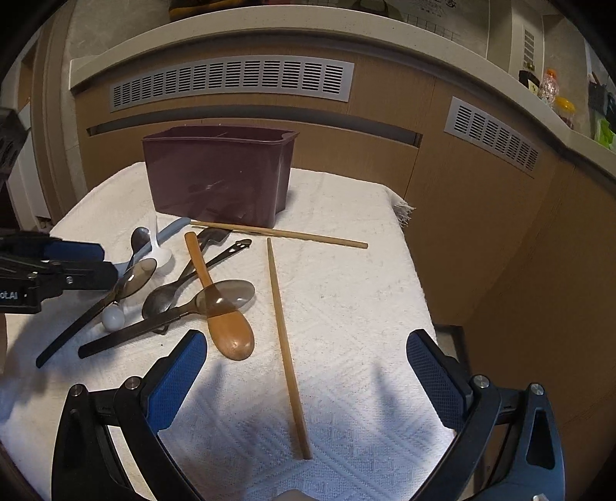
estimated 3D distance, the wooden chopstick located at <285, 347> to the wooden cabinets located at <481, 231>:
0.559 metres
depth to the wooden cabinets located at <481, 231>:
0.466 metres
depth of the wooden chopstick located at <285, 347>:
0.158 metres
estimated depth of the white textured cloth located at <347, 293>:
0.208 metres
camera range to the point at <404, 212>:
0.461 metres
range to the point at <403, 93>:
0.319 metres
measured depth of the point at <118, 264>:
0.187 metres
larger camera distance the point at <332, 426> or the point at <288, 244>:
the point at <288, 244>
